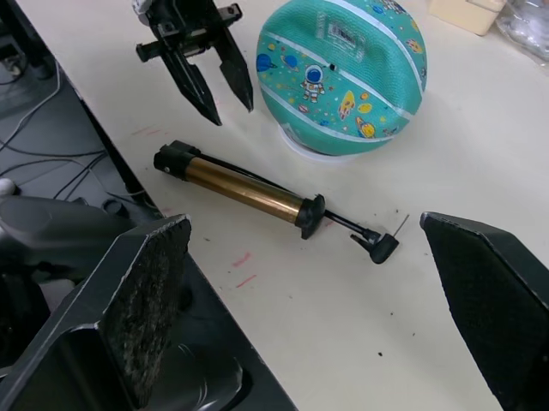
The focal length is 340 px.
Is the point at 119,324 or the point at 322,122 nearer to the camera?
the point at 119,324

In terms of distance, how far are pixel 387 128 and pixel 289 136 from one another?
12.0cm

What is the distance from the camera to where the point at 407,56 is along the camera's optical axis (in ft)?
0.934

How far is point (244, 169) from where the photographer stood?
1.226 feet

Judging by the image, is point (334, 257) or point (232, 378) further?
point (232, 378)

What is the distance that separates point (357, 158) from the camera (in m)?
0.390

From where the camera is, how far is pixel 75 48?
46.2cm

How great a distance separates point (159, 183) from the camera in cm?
36.0

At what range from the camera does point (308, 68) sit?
13.13 inches

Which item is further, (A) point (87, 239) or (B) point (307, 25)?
(A) point (87, 239)

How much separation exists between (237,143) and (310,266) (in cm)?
16.9

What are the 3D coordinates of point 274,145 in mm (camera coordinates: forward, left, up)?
(395, -3, 69)

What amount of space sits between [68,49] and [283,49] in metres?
0.329

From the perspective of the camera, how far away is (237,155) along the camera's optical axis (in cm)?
38.4

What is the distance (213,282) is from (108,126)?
0.234 metres

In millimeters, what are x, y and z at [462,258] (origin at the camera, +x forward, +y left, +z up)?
(81, -47, -14)

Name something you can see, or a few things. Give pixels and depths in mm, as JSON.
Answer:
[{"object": "ball", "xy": [343, 74], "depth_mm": 319}, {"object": "hand pump", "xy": [244, 191], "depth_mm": 334}]

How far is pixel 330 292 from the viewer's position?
0.310 meters
